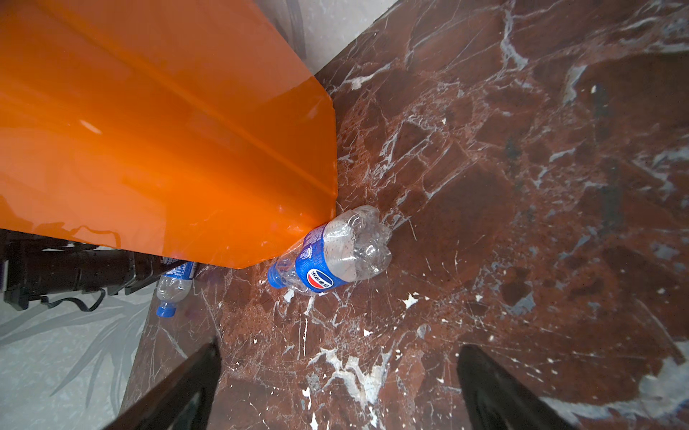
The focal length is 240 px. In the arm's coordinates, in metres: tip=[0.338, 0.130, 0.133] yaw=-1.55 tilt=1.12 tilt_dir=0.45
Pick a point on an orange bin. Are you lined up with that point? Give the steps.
Orange bin: at (168, 149)
Going straight down, the gripper lands at: (442, 354)
Error right in the picture ≈ -0.095 m
Error up in the picture ≈ 0.115 m
Picture right, in the arm's axes = (cos(yaw), sin(yaw)) = (cos(-1.55), sin(-1.55)) = (0.021, -1.000)
Picture up, in the arm's axes = (-sin(yaw), cos(yaw)) = (1.000, 0.021)
Move = error right · picture right + error up · picture up = -0.095 · (0.021, -1.000) + 0.115 · (1.000, 0.021) = (0.113, 0.097) m
Goal = tip + move = (0.338, 0.130) + (0.113, 0.097) = (0.451, 0.227) m
Length of the move = √(0.113² + 0.097²) = 0.149 m
Lined up (within 0.02 m)? 0.149 ≥ 0.02, so no
